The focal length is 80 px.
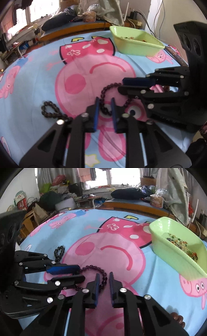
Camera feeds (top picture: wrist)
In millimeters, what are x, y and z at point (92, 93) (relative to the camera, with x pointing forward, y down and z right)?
(134, 20, -21)

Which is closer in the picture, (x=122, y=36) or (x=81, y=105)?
(x=81, y=105)

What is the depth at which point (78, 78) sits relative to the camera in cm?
15.2

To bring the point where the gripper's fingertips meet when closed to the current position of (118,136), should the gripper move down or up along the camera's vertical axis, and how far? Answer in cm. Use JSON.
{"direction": "down", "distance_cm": 4.4}

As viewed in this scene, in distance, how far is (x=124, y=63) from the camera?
7.34 inches

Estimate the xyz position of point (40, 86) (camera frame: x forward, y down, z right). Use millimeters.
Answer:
(133, 10, -140)

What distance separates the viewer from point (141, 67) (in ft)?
0.60

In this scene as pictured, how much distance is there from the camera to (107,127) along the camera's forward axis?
3.97 inches

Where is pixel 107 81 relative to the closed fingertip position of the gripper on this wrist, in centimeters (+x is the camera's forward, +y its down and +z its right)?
(2.1, -3.5, 0.6)

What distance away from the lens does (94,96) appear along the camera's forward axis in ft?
0.43

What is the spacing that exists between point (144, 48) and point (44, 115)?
0.882ft

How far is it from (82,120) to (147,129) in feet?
0.21

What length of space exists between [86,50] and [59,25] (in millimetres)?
379

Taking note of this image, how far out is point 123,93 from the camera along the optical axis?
131mm

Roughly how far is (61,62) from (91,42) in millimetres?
123

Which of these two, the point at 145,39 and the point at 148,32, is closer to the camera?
the point at 145,39

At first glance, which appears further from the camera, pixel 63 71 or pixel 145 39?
pixel 145 39

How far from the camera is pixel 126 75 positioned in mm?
164

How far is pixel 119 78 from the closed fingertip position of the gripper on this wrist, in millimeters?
58

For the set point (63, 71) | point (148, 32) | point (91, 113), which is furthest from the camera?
point (148, 32)

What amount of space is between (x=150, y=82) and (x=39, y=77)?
23.5 centimetres

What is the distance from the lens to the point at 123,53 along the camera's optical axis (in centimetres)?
21.7

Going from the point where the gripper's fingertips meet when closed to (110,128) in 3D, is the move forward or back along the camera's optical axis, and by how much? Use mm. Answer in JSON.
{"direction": "back", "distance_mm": 30}

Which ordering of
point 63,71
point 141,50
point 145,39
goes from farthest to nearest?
1. point 145,39
2. point 141,50
3. point 63,71

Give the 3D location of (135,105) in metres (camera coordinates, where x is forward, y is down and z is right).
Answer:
(0.124, 0.040, 0.052)

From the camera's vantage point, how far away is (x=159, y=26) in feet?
1.36

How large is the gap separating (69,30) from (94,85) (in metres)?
0.36
